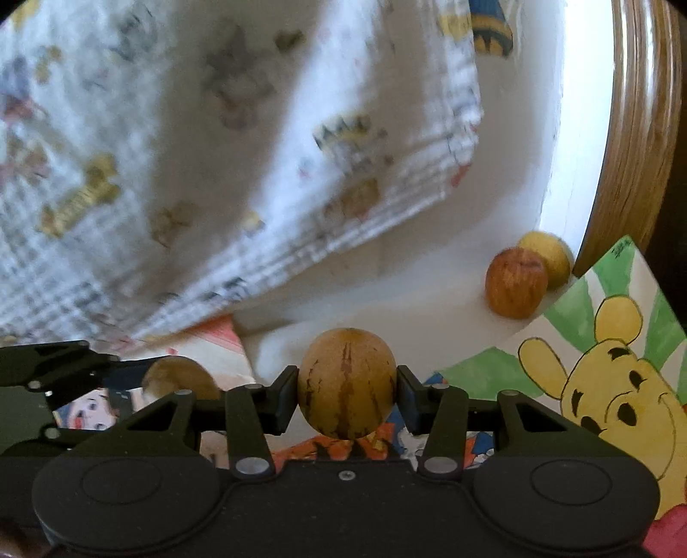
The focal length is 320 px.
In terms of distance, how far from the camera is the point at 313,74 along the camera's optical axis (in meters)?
0.158

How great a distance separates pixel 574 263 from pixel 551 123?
161 millimetres

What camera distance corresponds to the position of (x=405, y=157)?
0.675 feet

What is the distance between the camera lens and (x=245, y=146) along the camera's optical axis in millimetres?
175

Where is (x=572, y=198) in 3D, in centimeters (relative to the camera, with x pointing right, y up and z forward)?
(25.3, 10.9, 28.3)

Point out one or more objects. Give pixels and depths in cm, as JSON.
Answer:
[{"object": "yellow fruit", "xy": [548, 253], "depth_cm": 28.5}, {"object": "striped fruit", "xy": [347, 382], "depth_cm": 11.7}]

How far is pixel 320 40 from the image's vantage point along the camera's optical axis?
147mm

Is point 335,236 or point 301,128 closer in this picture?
point 301,128

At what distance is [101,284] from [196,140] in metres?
0.114

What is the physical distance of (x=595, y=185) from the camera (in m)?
0.248

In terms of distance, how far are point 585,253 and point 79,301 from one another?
0.471 metres

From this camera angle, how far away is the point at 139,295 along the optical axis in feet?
0.630

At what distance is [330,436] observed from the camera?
0.393 feet

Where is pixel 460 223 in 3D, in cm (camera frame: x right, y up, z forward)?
(11.1, 7.0, 29.4)

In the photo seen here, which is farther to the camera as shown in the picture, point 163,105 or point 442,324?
point 442,324

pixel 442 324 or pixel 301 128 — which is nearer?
pixel 301 128

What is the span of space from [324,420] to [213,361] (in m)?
0.164

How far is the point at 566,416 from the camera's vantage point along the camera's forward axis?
194mm
